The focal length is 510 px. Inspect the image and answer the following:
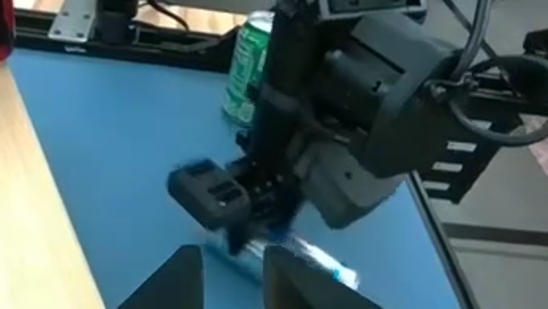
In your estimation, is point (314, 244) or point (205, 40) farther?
point (205, 40)

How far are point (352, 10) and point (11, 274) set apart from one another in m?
0.240

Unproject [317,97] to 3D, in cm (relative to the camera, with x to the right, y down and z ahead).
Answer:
(2.6, -3.6, 33.5)

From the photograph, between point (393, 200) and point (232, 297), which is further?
point (393, 200)

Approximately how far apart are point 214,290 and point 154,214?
9.5 centimetres

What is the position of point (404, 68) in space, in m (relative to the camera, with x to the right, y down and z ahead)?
(0.071, -0.047, 0.306)

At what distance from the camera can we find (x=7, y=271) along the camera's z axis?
229 millimetres

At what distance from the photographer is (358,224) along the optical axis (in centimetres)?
55.8

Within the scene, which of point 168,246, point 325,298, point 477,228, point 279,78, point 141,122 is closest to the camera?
point 325,298

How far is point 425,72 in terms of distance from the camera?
0.985 ft

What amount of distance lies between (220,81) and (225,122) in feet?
0.294

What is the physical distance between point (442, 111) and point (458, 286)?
0.272 metres

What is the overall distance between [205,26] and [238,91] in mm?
211

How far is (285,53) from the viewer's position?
334 mm

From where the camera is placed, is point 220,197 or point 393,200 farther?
point 393,200

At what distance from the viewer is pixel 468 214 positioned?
6.751 ft

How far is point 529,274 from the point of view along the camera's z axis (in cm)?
188.6

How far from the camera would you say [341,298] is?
0.081m

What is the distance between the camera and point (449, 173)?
0.873 m

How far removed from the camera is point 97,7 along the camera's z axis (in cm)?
64.2

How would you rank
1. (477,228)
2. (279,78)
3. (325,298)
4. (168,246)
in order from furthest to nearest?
(477,228) > (168,246) > (279,78) > (325,298)

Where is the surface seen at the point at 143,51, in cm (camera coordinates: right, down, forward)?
(-17.7, -13.9, 67.7)
